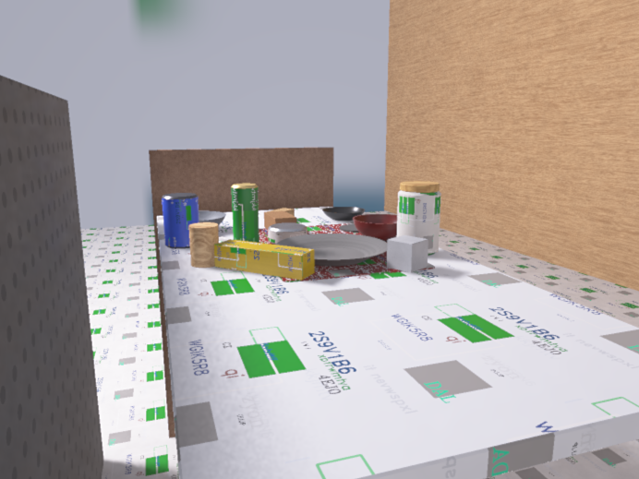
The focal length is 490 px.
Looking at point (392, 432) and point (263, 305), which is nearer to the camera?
point (392, 432)

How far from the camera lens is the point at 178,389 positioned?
18.40 inches

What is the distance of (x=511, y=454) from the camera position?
39.3cm

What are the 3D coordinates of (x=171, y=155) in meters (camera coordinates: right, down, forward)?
(-0.442, -0.251, 1.446)

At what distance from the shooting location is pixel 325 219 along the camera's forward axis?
1.363 metres

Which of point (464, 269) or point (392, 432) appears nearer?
point (392, 432)

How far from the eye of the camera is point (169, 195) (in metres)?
1.024

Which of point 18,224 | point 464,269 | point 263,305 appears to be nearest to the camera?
point 263,305

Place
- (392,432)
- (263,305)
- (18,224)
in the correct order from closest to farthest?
(392,432) < (263,305) < (18,224)

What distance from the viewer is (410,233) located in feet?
3.094

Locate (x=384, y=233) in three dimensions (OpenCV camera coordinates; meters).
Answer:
(0.140, -0.012, 1.052)

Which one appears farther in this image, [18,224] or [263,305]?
[18,224]

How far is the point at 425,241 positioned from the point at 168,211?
521 mm

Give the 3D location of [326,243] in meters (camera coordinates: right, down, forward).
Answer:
(0.014, 0.008, 1.018)

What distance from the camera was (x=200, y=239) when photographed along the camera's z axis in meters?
0.868

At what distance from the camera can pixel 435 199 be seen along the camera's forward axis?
930 mm

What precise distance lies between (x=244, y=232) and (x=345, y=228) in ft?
1.030

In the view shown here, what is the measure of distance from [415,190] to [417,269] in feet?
0.532

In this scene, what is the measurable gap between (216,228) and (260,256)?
115 millimetres

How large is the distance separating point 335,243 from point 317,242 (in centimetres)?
3.8

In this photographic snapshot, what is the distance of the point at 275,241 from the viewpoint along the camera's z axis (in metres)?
1.040

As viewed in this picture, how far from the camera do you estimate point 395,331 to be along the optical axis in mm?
603

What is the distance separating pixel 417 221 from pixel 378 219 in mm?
230
